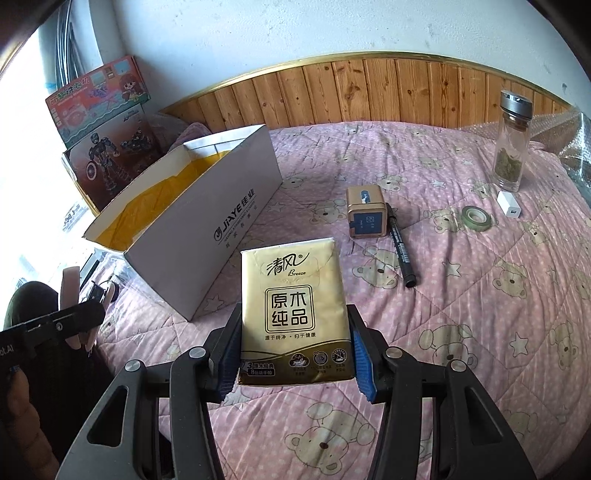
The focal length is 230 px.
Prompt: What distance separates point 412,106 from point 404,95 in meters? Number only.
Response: 0.040

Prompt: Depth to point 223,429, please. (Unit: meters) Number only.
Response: 0.151

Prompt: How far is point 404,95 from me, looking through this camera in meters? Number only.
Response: 0.481

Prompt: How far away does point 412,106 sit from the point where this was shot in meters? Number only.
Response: 0.494

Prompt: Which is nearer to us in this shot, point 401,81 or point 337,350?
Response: point 337,350

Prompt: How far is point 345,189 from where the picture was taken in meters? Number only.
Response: 0.365

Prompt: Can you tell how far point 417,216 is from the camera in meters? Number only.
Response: 0.282

